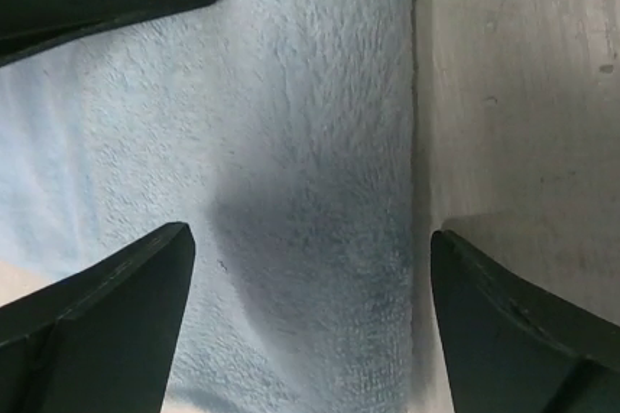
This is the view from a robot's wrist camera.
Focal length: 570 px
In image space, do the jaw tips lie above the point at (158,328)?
Yes.
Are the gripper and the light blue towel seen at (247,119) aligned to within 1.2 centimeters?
No.
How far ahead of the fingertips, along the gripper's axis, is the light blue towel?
3.1 centimeters.
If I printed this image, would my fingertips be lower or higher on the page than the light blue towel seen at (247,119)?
Lower.
